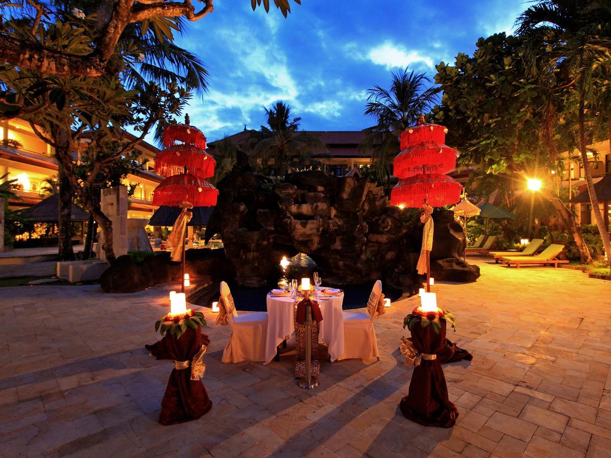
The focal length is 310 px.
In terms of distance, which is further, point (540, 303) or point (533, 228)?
point (533, 228)

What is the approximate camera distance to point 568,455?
2.86 metres

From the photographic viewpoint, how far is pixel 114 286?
400 inches

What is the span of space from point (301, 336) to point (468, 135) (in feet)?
26.5

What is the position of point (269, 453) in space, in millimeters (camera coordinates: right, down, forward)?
(-341, 2107, 2910)

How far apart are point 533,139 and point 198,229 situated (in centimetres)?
2861

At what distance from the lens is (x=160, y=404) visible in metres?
3.75

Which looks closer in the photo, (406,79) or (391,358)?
(391,358)

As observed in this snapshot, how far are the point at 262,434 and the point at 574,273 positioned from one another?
15.8 m

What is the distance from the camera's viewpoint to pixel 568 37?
8922 mm

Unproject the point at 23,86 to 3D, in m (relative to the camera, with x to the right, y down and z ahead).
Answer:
(-3.61, -1.82, 3.98)

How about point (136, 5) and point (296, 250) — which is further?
point (296, 250)

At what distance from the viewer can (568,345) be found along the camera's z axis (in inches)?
216

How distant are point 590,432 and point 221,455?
12.2 ft

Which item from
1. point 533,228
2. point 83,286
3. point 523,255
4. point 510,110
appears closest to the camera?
point 510,110

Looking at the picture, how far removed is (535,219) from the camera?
66.1 ft

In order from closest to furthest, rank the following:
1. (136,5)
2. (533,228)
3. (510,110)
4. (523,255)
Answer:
(136,5) < (510,110) < (523,255) < (533,228)

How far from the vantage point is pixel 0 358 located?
200 inches

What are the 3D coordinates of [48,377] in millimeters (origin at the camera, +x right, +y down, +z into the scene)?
(-3679, 2122, 4438)

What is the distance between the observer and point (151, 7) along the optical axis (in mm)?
3240

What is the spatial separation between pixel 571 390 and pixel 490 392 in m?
1.08

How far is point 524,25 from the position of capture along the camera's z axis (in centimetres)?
979

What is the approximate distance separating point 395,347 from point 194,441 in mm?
3662
